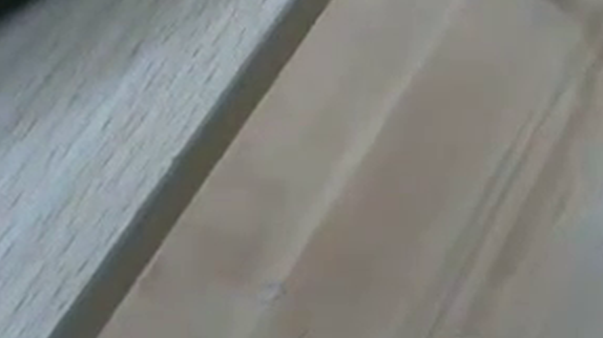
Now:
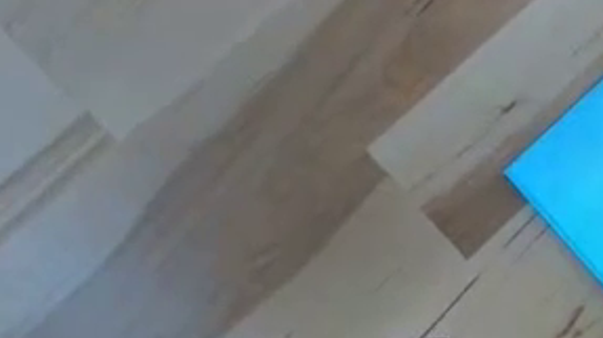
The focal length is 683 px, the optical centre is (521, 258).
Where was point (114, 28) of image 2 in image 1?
out of view
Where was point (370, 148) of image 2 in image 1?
out of view
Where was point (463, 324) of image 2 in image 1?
out of view
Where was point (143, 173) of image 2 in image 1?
out of view
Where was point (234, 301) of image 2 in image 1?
out of view
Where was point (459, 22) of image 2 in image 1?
out of view
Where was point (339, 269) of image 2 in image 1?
out of view
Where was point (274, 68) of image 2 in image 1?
out of view
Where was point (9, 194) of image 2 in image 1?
out of view
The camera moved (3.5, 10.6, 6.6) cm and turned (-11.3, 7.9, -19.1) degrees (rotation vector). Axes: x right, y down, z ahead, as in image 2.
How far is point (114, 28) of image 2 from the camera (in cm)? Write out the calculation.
Match in image 1: out of view, so can't triangulate
Depth ≈ 18.3 cm
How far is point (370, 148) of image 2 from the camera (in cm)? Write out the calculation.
Match in image 1: out of view, so can't triangulate
Depth ≈ 20.0 cm
